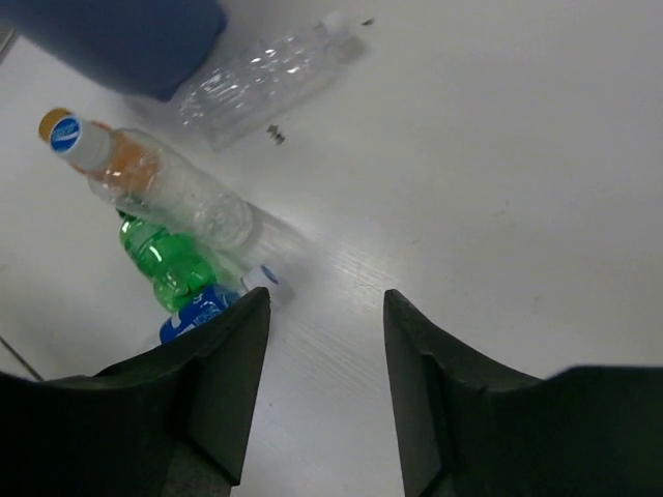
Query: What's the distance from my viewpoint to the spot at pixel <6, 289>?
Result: Roughly 52.8 cm
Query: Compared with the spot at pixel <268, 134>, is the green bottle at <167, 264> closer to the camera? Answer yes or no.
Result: Yes
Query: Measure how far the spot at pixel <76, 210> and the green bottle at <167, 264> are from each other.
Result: Roughly 22.7 cm
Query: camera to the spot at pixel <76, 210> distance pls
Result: Roughly 52.9 cm
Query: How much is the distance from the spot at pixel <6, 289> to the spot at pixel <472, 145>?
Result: Roughly 60.4 cm
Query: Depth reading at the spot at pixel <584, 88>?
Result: Roughly 38.0 cm
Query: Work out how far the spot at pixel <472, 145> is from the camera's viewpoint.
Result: Roughly 39.7 cm
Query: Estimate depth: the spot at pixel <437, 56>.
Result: Roughly 43.2 cm
